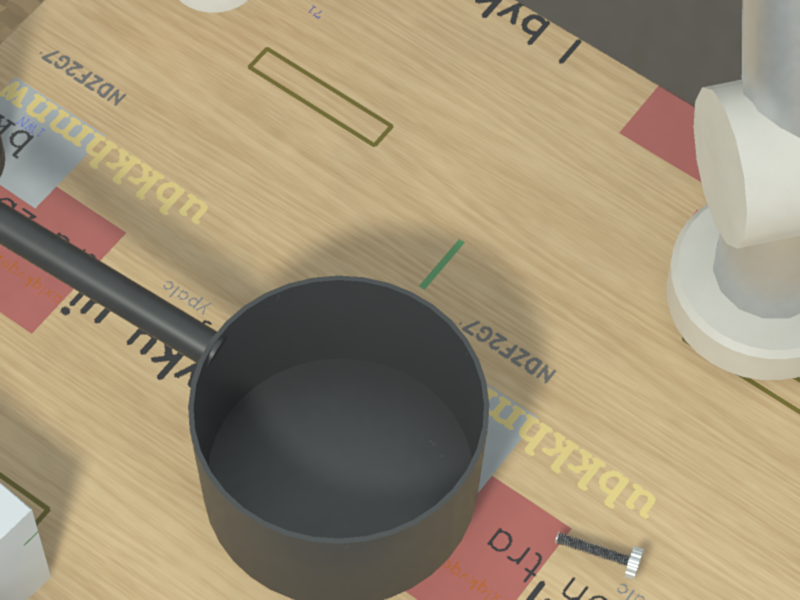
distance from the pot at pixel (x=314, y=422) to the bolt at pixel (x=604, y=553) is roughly 0.19 m
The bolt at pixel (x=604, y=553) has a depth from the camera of 1.42 m.
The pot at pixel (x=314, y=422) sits 1.47 m from the camera.
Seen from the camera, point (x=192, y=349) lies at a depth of 1.39 m.
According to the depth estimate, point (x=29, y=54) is 1.61 m from the camera.
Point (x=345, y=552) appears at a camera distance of 1.34 m.
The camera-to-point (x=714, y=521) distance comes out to 1.45 m.
